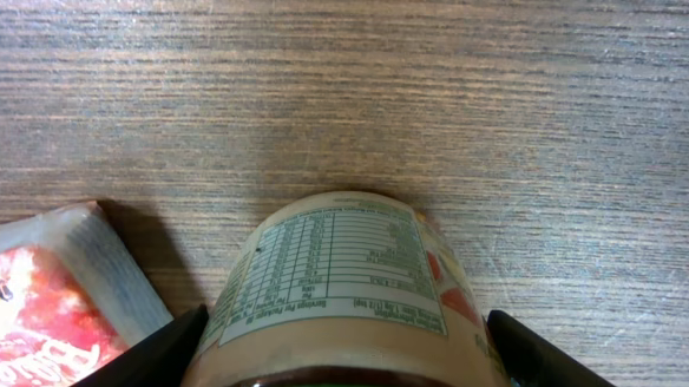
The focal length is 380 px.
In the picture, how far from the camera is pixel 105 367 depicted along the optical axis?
0.065 meters

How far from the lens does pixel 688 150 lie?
99 mm

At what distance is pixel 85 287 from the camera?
0.095 metres

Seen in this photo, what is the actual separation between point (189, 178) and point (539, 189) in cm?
9.7

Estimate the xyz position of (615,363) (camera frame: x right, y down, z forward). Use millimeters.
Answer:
(96, 61, 135)

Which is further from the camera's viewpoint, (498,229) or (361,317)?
(498,229)

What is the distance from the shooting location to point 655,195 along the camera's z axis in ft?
0.345

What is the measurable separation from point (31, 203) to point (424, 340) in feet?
0.384

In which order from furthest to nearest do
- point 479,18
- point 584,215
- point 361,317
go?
point 584,215 → point 479,18 → point 361,317

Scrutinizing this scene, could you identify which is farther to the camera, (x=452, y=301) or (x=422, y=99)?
(x=422, y=99)

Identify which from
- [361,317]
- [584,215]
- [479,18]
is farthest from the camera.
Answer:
[584,215]

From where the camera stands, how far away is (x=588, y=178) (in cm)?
10.4

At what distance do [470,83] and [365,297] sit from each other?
5.9 cm

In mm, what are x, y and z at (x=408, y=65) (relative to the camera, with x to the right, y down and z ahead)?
(16, -31, 92)

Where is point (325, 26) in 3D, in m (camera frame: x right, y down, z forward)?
(-0.004, -0.039, 0.088)

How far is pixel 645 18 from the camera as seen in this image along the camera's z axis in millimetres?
86

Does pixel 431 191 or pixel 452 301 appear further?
pixel 431 191

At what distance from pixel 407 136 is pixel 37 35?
0.093m

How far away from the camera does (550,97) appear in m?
0.094

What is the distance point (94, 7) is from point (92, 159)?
4.0 cm

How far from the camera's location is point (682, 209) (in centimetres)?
10.7

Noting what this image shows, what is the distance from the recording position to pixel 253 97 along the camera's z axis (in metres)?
0.096
